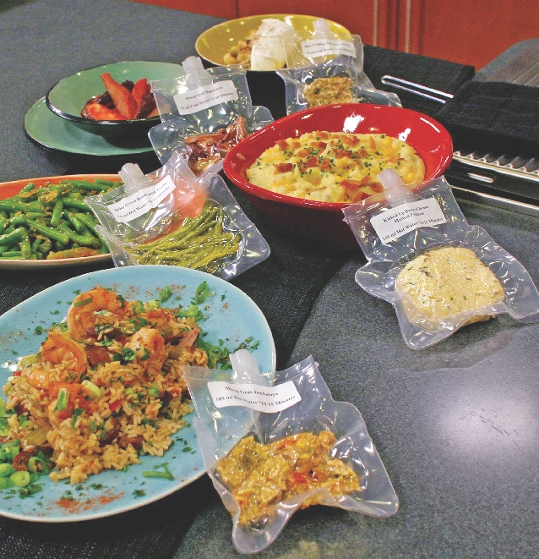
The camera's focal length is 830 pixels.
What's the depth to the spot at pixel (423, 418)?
25.2 inches
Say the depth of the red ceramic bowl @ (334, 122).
34.5 inches
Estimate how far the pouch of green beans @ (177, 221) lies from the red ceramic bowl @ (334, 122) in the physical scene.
8.0 inches
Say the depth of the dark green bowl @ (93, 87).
40.0 inches
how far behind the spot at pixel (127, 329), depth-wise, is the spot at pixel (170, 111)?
10.9 inches
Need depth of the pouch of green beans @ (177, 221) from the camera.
31.7 inches
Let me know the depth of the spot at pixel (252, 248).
30.5 inches
